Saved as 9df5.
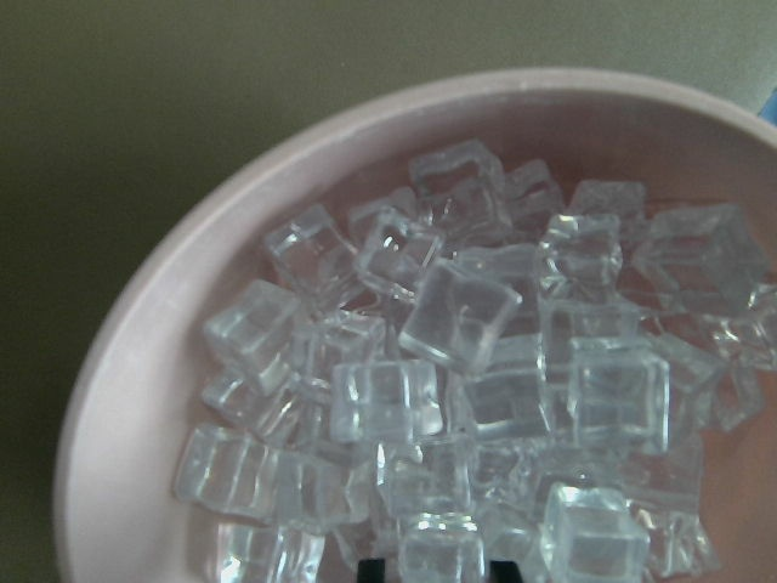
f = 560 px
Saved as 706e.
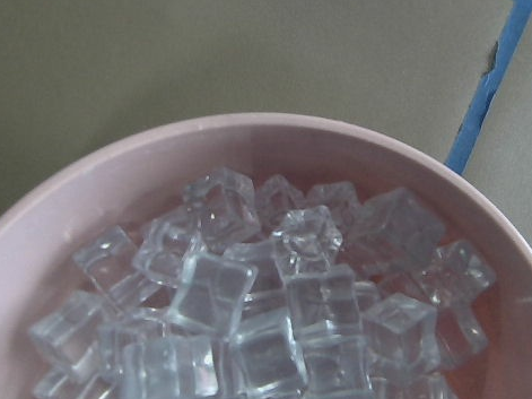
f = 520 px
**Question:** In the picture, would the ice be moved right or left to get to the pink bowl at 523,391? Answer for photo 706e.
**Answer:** Right

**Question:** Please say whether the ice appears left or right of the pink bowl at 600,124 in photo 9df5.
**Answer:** Left

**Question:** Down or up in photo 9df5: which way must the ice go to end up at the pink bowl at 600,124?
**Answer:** Up

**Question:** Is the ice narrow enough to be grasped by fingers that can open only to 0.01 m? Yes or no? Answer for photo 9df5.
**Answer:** No

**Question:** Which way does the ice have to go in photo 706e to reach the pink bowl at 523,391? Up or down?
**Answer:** Down

